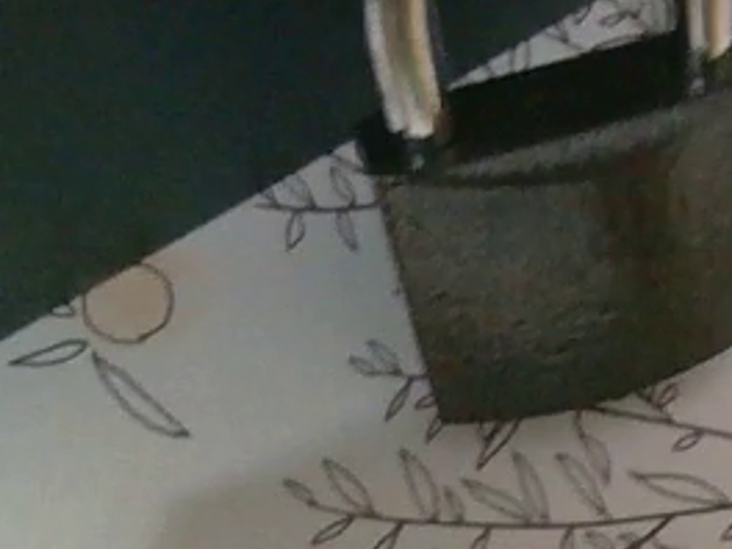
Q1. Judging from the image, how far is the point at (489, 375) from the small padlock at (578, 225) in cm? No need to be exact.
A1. It's about 2 cm.

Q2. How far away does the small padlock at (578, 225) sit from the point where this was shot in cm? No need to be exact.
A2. Maybe 8 cm.

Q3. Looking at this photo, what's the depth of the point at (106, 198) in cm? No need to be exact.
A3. Around 9 cm.

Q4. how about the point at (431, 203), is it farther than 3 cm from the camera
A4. Yes.

